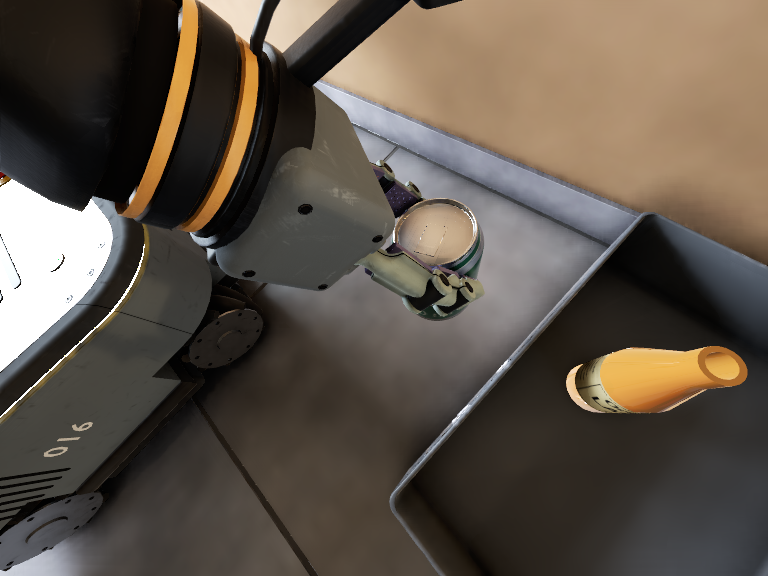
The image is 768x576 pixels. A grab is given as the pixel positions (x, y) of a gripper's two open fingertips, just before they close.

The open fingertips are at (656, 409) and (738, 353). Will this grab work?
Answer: Yes

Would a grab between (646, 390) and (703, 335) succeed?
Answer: Yes

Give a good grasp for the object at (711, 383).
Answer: [[655, 340], [696, 411]]

